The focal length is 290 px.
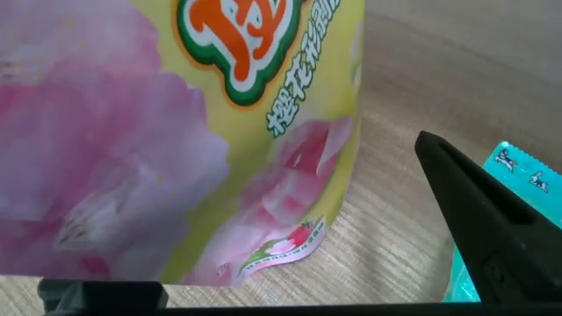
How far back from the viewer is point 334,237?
0.17 m

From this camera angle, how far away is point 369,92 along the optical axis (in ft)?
0.73

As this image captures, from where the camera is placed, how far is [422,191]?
186 mm

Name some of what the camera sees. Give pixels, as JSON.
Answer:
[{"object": "pouch", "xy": [176, 132]}]

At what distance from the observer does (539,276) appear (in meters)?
0.06
